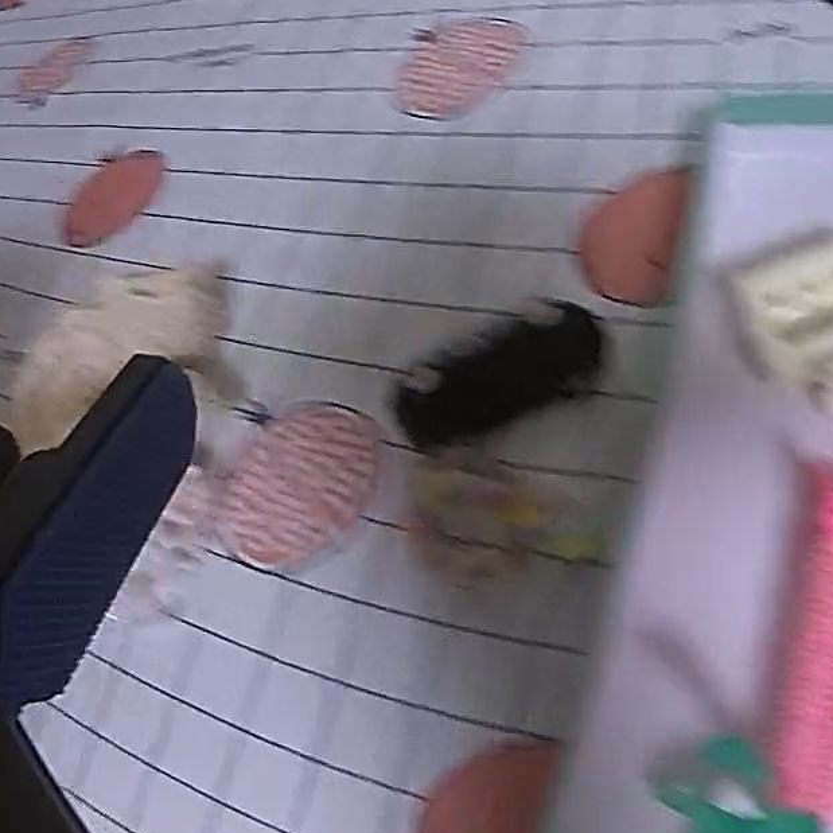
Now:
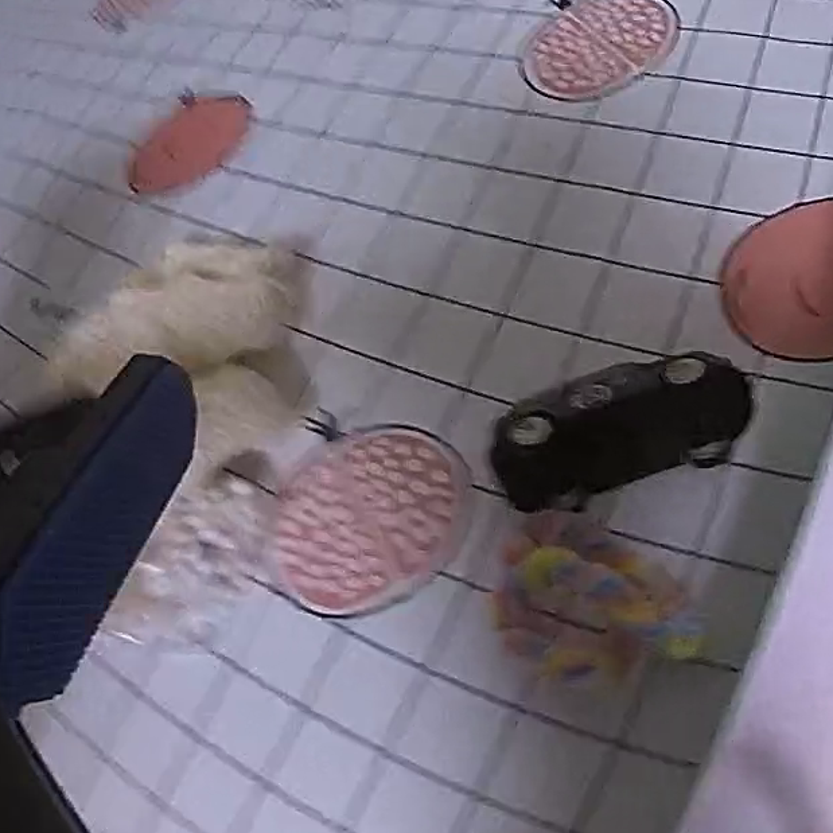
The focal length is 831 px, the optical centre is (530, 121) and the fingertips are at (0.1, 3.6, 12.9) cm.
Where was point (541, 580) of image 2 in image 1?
[442, 502]
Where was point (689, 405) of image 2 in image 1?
[553, 348]
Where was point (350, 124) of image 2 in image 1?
[252, 162]
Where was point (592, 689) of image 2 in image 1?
[504, 600]
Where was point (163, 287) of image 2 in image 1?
[106, 307]
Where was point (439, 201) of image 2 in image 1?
[334, 216]
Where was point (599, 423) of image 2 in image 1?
[480, 371]
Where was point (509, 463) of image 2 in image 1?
[412, 419]
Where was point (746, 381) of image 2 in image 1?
[598, 323]
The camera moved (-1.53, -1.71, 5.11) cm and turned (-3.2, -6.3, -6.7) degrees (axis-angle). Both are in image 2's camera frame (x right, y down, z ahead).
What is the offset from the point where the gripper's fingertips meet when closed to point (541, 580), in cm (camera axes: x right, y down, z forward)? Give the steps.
Match in image 1: (442, 502)
Lens distortion: too large to triangulate
Depth ≈ 18.5 cm
Right of the camera ≈ 0.3 cm
Down from the camera ≈ 11.5 cm
From the fingertips = (right, down, depth) - fingertips = (0.3, 11.5, 18.5) - (0.1, 3.6, 12.9) = (0.2, 7.9, 5.6) cm
Is that point where the fingertips would close? no
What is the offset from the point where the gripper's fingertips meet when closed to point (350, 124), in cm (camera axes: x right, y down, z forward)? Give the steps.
Match in image 1: (252, 162)
Lens distortion: small
Without the rotation = (252, 162) rotated by (3.2, 6.3, 6.7) degrees = (350, 89)
Shift in y = 89 - 124 = -35 px
Pixels from centre = 89 - 121 = -32 px
Depth = (focal length × move down - pixels from centre × move ahead) / shift = (831 × (-1.71) - (-32) × 5.11) / (-35) = (-1421.01 - (-163.52)) / (-35) = -1257.49 / (-35) = 35.9 cm
Right of the camera = (x - centre x) × depth / focal length = (350 - 530) × 35.9 / 831 = -7.8 cm
Down from the camera = (y - centre y) × depth / focal length = (124 - 121) × 35.9 / 831 = 0.1 cm
From the fingertips = (right, down, depth) - fingertips = (-7.8, 0.1, 35.9) - (0.1, 3.6, 12.9) = (-7.9, -3.5, 23.0) cm
Is that point where the fingertips would close? no
